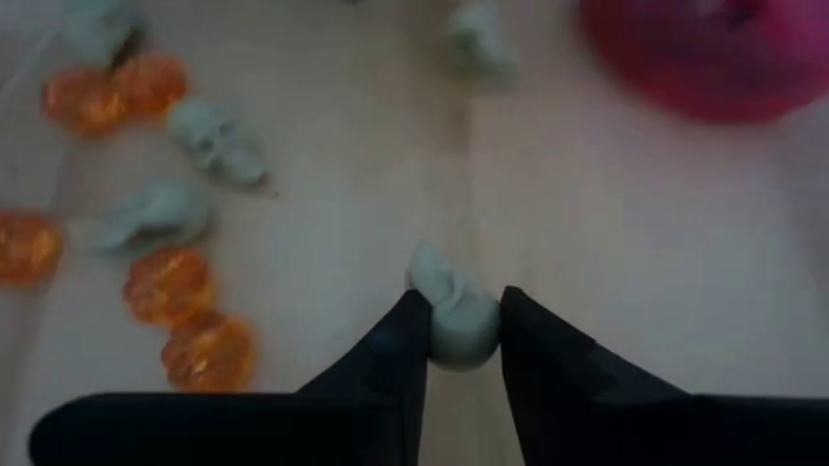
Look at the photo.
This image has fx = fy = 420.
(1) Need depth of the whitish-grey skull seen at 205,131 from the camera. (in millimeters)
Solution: ~129 mm
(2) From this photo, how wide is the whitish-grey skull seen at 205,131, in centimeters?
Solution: ~1.9 cm
